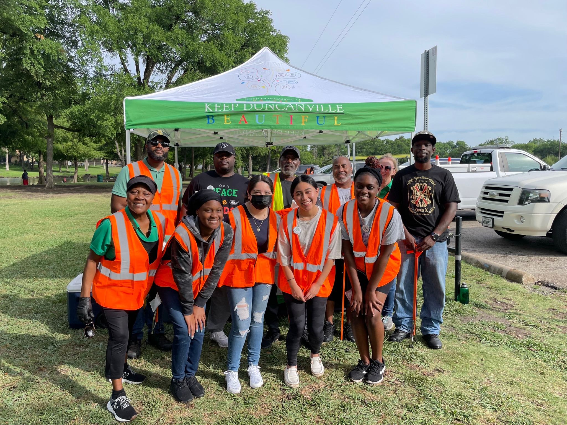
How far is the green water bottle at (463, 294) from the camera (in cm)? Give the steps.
Edges: (464, 282), (464, 304)
Actual size ≈ 27.5 cm
Size in the image = 304 - 282 = 22 px
Focal length ≈ 380 px
Depth = focal length · actual size / size in the image = 380 · 27.5 / 22 = 475.0 cm
